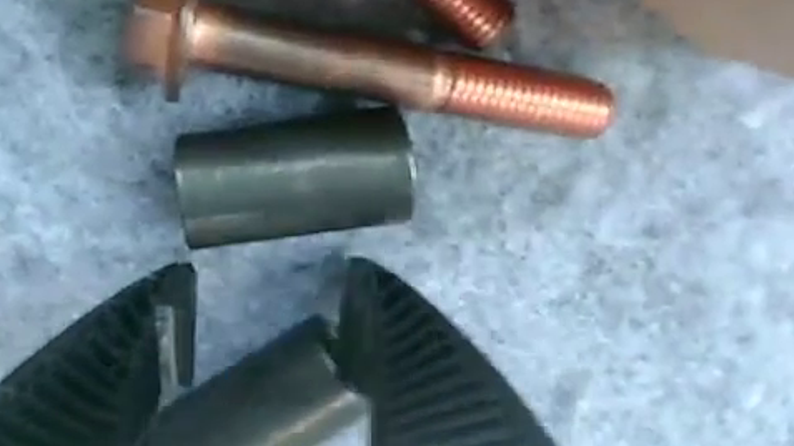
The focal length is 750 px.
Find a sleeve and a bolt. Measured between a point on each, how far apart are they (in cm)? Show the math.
Sleeve: pixel (245, 415), depth: about 12.0 cm
Bolt: pixel (362, 65), depth: about 10.6 cm
Difference across the image: about 5.7 cm
Depth difference = 12.0 - 10.6 = 1.4 cm
Straight-line distance = sqrt(difference across the image^2 + depth difference^2) = sqrt(5.7^2 + 1.4^2) = 5.9 cm
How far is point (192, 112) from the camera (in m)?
0.12
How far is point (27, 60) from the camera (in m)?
0.11
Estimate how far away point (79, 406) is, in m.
0.09
